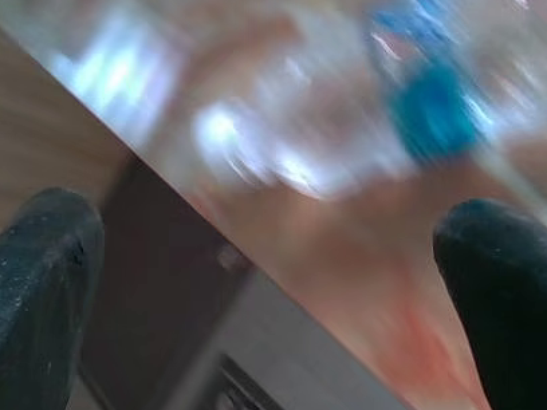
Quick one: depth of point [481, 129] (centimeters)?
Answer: 17.6
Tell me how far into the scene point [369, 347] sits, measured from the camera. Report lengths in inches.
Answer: 7.4
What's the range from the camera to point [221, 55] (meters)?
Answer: 0.250
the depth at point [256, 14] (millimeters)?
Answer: 243
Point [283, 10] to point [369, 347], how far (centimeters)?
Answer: 14.4
